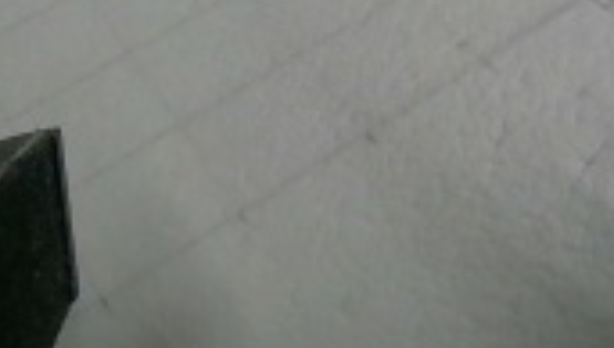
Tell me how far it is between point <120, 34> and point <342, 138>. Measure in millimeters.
Around 47 mm.

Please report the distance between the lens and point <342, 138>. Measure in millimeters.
That's 125 mm.

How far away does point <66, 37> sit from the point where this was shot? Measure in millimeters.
It's 142 mm away.

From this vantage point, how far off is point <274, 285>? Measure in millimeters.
It's 114 mm away.

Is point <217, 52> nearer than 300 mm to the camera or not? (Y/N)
Y

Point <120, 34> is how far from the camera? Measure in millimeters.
141 mm or so.

